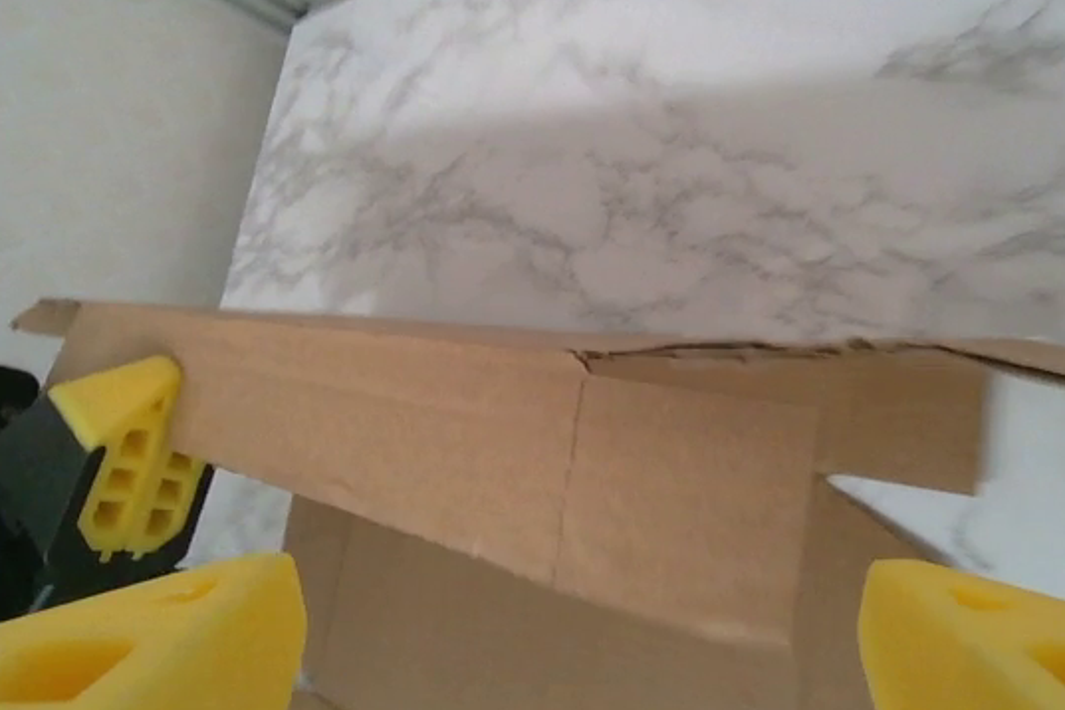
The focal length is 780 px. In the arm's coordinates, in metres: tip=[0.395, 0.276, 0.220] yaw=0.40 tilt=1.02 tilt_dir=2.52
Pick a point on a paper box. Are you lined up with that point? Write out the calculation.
Paper box: pixel (538, 467)
Going straight down, the gripper lands at: (802, 600)
Gap right in the image ≈ -0.053 m
Gap up in the image ≈ 0.028 m
Image right, in the arm's axes = (cos(yaw), sin(yaw)) = (cos(0.40), sin(0.40)) = (0.921, 0.389)
Image up, in the arm's axes = (-sin(yaw), cos(yaw)) = (-0.389, 0.921)
Move = gap right * image right + gap up * image up = -0.053 * (0.921, 0.389) + 0.028 * (-0.389, 0.921) = (-0.060, 0.005) m
Goal = tip + move = (0.395, 0.276) + (-0.060, 0.005) = (0.335, 0.281) m
Length of the move = sqrt((-0.060)^2 + 0.005^2) = 0.060 m
Lined up (within 0.02 m)? 0.060 >= 0.02, so no
